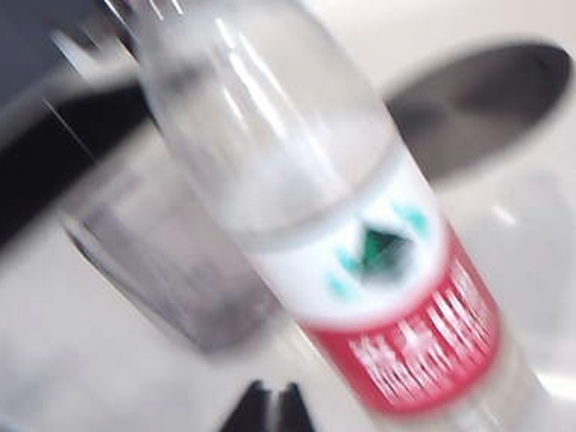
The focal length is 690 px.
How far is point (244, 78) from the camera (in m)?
0.189
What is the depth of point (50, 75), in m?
1.353
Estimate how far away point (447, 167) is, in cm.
42.6
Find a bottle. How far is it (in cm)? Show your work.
Pixel: (288, 146)
Edge pixels: (225, 229), (383, 104)
Span in pixels = sqrt((383 - 225)**2 + (229 - 104)**2) = 201 px
True span ~ 6.1 cm
Distance from the camera = focal length * true span / span in pixels = 690 * 6.1 / 201 = 20.9 cm
